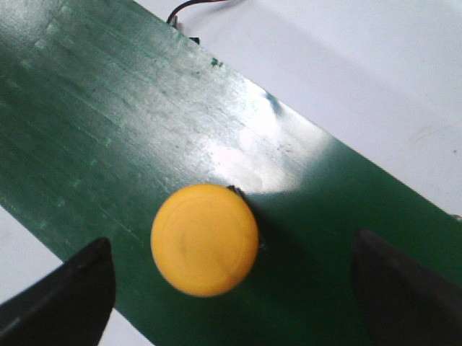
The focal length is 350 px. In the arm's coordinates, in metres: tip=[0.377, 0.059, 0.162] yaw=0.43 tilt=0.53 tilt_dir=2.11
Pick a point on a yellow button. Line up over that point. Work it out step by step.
Yellow button: at (204, 236)
Where the gripper would land: (239, 260)
Gap right in the image ~ -0.012 m
Gap up in the image ~ 0.008 m
Image right, in the arm's axes = (cos(yaw), sin(yaw)) = (cos(0.43), sin(0.43)) = (0.909, 0.417)
Image up, in the arm's axes = (-sin(yaw), cos(yaw)) = (-0.417, 0.909)
Move = gap right * image right + gap up * image up = -0.012 * (0.909, 0.417) + 0.008 * (-0.417, 0.909) = (-0.014, 0.002) m
Target = tip + move = (0.377, 0.059) + (-0.014, 0.002) = (0.363, 0.061) m
Length of the move = sqrt((-0.014)**2 + 0.002**2) = 0.014 m
Lined up to begin with (within 0.02 m)? 0.014 < 0.02, so yes
